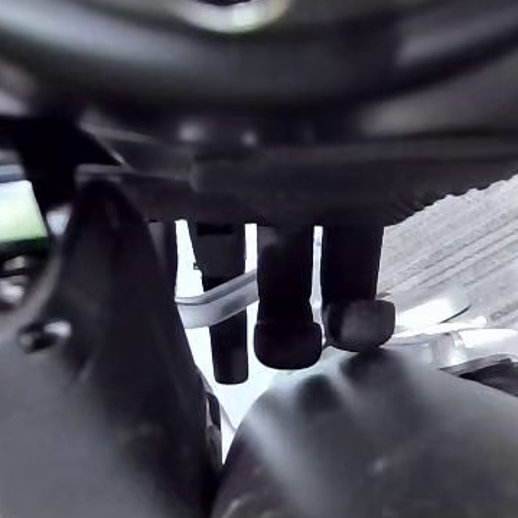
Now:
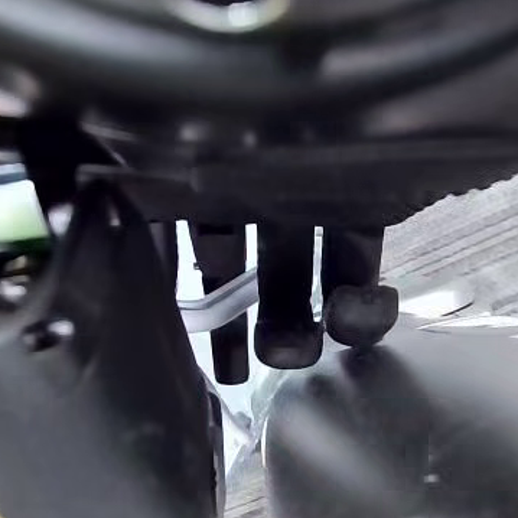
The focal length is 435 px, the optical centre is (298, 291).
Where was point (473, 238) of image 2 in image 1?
[477, 246]
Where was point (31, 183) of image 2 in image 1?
moved
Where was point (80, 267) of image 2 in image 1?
on the gripper
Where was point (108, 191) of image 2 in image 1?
on the gripper
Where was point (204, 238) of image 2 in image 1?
on the gripper
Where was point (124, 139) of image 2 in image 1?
on the gripper
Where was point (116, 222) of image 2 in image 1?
on the gripper
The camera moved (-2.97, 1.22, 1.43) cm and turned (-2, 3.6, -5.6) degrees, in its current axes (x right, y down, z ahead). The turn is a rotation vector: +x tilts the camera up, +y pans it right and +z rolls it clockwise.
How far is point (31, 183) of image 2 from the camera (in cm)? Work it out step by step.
In image 1: it moved, so can't triangulate
Estimated depth ≈ 5.5 cm
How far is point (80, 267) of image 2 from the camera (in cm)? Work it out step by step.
In image 1: it moves with the camera, so can't triangulate
Estimated depth ≈ 5.6 cm
